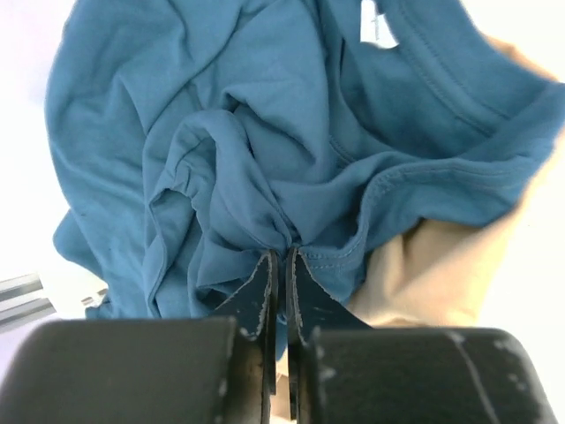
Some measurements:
3D dist the point at 244,91 to the point at 94,160: 108 mm
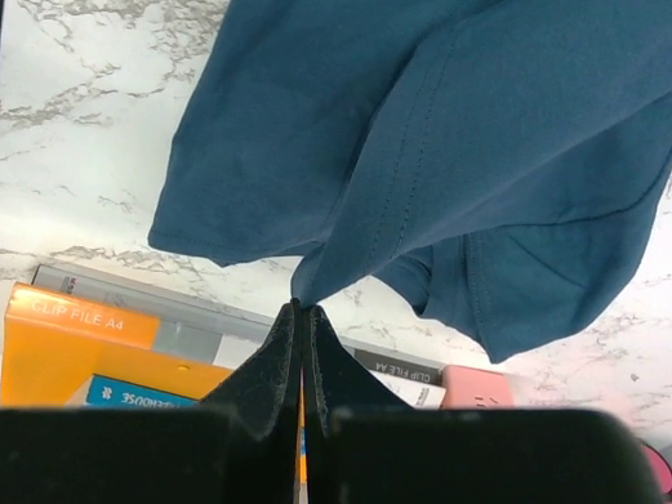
3D dist the point at 441,413 to the point at 21,174: 289 mm
